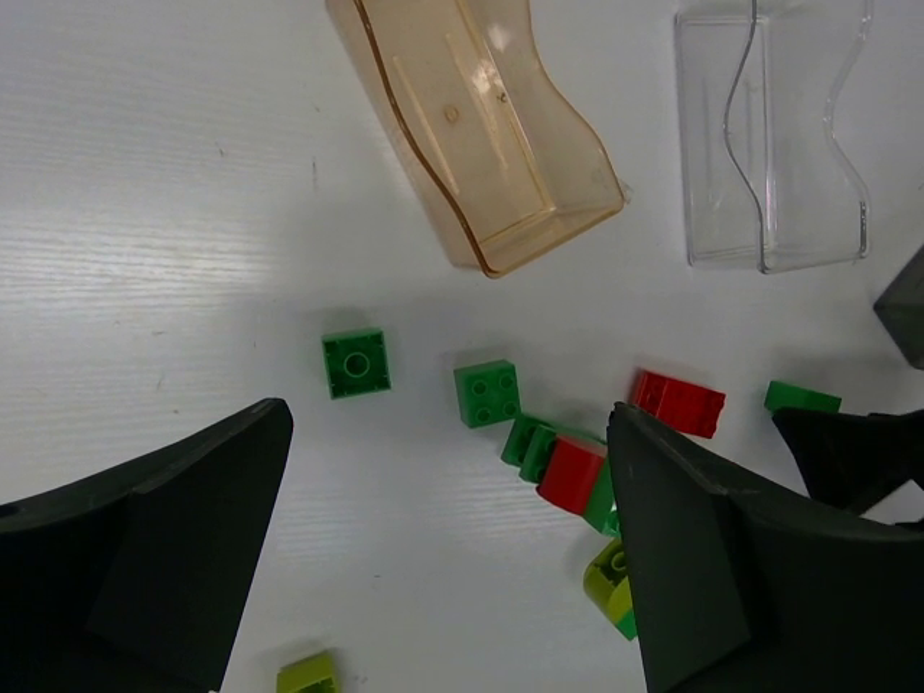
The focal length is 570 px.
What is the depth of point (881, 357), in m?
0.427
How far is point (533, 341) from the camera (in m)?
0.343
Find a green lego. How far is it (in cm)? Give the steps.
Pixel: (354, 354)
Edge pixels: (351, 333), (361, 394)
Apparent span = √((361 − 351)² + (394 − 333)²) = 62 px
Physical span ≈ 3.2 cm
Depth = focal length × physical span ÷ apparent span = 570 × 3.2 ÷ 62 = 29.4 cm
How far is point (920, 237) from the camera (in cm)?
42.0
